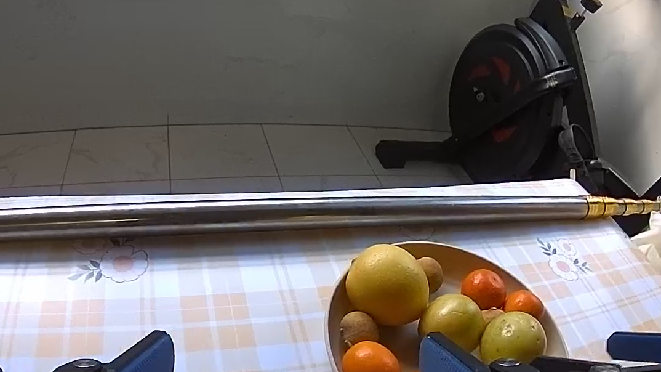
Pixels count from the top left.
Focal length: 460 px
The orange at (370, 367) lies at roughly 27.0cm from the camera.
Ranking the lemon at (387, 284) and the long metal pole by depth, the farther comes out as the long metal pole.
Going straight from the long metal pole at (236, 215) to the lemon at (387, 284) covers 14.0cm.
